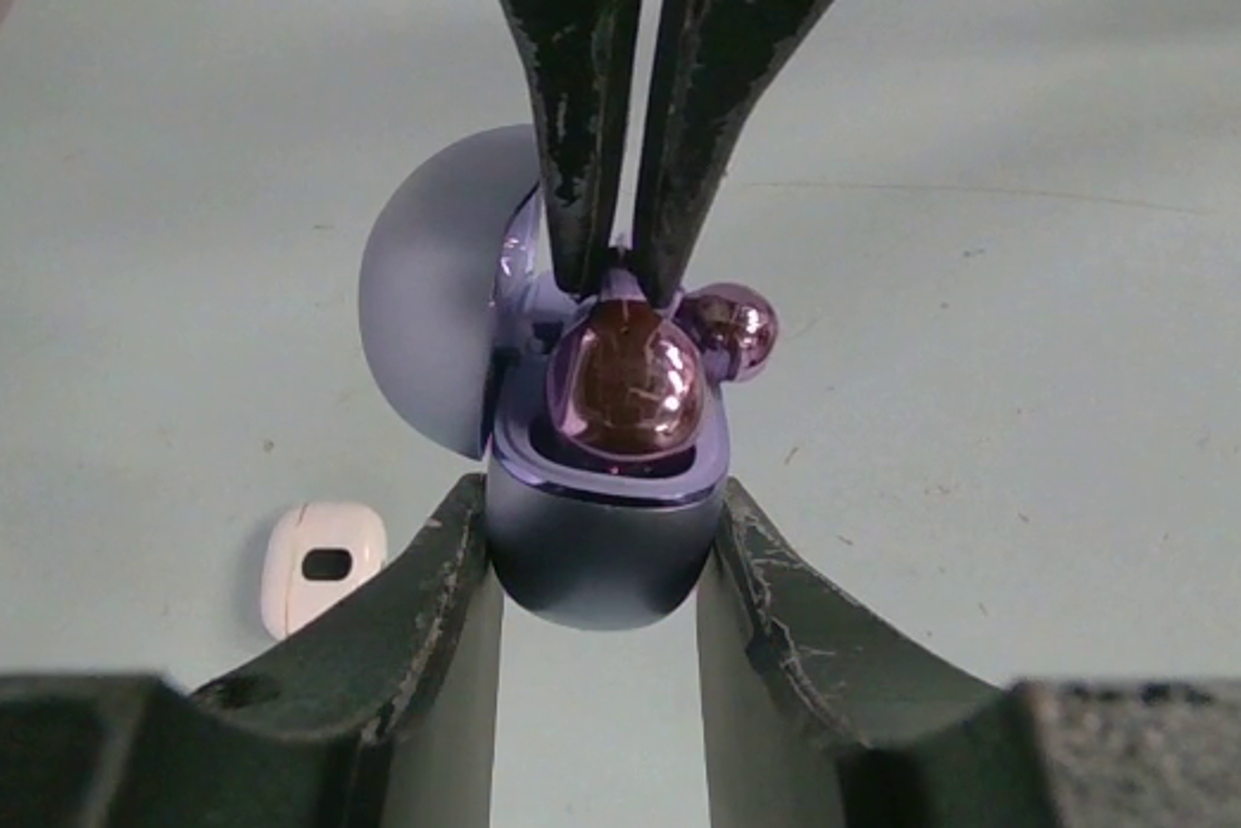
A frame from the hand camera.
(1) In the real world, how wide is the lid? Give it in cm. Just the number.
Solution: 1.5
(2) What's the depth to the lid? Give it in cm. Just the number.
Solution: 11.1
